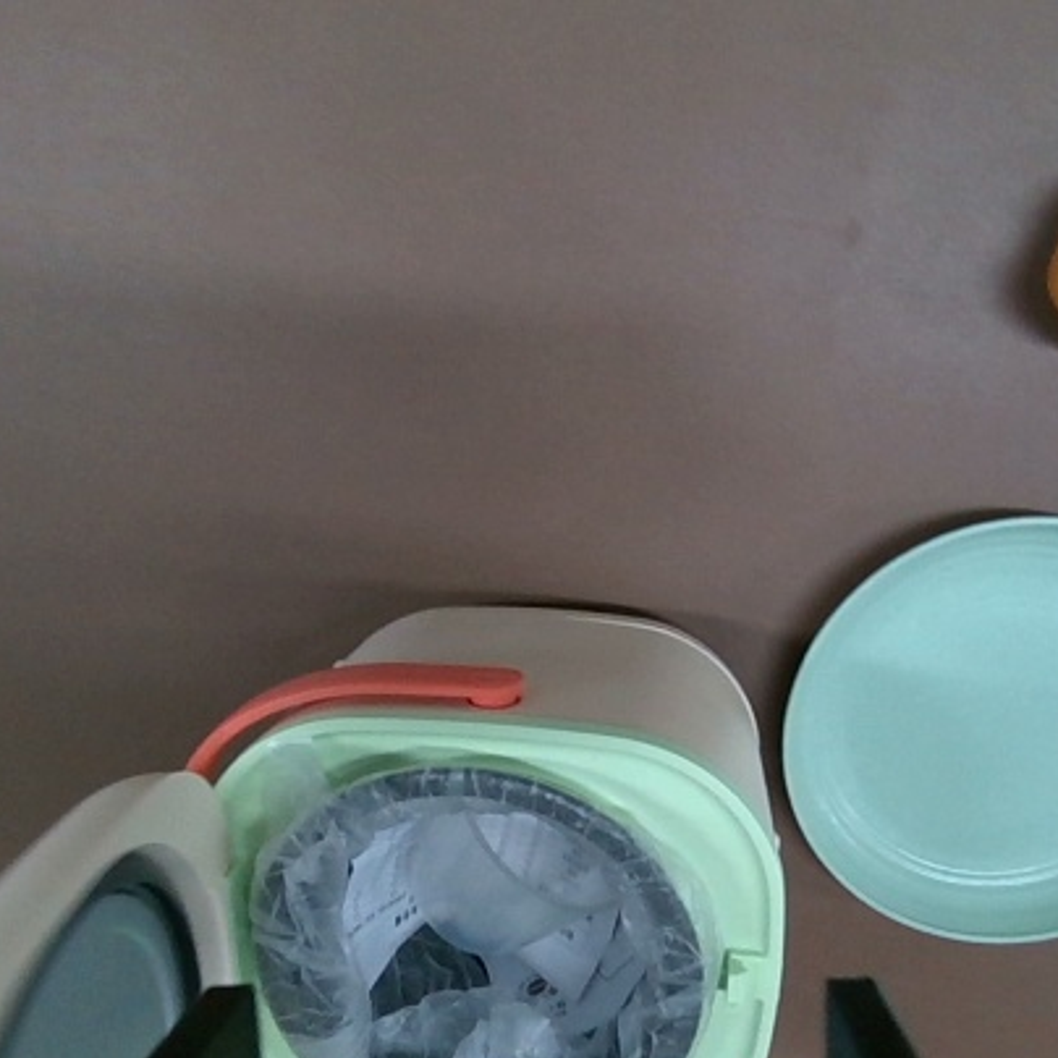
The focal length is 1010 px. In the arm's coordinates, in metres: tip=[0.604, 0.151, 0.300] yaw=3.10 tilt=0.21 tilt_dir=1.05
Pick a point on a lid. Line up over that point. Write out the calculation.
Lid: at (6, 996)
Going straight down, the gripper lands at: (663, 537)
Offset right in the image ≈ -0.115 m
Offset up in the image ≈ -0.029 m
Image right, in the arm's axes = (cos(yaw), sin(yaw)) = (cos(3.10), sin(3.10)) = (-0.999, 0.042)
Image up, in the arm's axes = (-sin(yaw), cos(yaw)) = (-0.042, -0.999)
Move = offset right · image right + offset up · image up = -0.115 · (-0.999, 0.042) + (-0.029) · (-0.042, -0.999) = (0.116, 0.024) m
Goal = tip + move = (0.604, 0.151) + (0.116, 0.024) = (0.720, 0.175) m
Distance to move = √(0.116² + 0.024²) = 0.118 m
Already lined up (within 0.02 m)? 0.118 ≥ 0.02, so no
